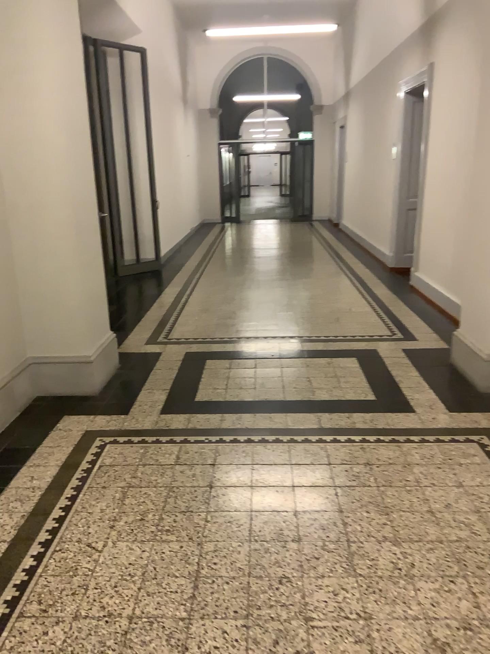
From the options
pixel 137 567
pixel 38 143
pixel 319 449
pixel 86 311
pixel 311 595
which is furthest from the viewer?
pixel 86 311

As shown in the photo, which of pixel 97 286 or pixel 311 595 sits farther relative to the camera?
pixel 97 286

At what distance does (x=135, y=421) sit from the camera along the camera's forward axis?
335 cm

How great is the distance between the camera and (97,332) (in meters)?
4.04

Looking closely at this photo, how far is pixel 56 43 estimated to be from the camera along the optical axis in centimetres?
322

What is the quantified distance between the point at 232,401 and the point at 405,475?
1288 millimetres

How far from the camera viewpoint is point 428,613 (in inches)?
73.5

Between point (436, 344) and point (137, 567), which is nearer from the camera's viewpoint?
point (137, 567)

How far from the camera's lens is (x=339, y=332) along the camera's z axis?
492 cm

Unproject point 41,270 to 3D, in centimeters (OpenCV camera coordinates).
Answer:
(-131, -32, 352)

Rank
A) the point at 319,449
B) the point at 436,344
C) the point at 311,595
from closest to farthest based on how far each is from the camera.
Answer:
the point at 311,595, the point at 319,449, the point at 436,344

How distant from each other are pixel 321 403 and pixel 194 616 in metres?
1.85

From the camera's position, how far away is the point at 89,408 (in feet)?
11.7

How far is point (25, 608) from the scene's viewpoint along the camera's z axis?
1.92 metres

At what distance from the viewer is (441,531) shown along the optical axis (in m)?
2.28

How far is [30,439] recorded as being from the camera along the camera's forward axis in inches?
124

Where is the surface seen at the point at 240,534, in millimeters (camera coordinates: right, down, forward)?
(-17, 896, 2287)

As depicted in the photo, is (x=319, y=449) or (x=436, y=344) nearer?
(x=319, y=449)

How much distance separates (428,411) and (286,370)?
1.12 meters

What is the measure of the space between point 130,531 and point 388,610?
1078 mm

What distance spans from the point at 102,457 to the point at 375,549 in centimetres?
150

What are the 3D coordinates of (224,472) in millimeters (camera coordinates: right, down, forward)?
(-98, 775, 2770)

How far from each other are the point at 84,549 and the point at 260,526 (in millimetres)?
729
